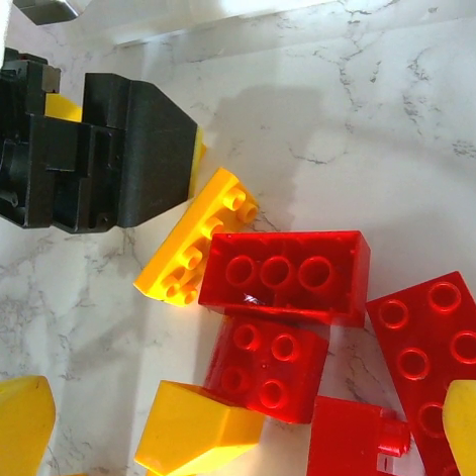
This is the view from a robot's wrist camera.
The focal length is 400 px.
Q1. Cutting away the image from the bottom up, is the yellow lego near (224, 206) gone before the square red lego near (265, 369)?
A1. no

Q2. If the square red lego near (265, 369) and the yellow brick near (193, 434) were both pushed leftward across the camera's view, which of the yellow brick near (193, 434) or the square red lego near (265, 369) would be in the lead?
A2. the yellow brick

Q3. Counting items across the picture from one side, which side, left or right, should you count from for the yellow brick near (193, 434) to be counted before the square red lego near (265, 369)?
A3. left

